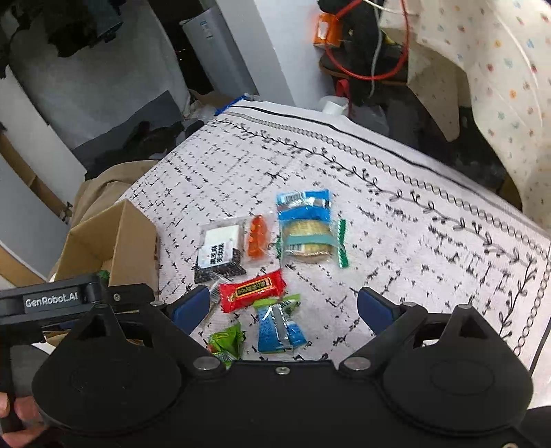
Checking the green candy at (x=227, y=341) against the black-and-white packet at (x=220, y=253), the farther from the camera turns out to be the black-and-white packet.
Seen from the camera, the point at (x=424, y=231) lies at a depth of 24 centimetres.
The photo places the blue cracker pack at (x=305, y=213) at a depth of 29 centimetres.
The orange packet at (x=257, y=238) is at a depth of 29 centimetres.
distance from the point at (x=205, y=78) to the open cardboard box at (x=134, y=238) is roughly 174 centimetres
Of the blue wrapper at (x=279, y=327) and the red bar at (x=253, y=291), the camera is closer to the blue wrapper.
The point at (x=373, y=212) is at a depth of 28 centimetres.
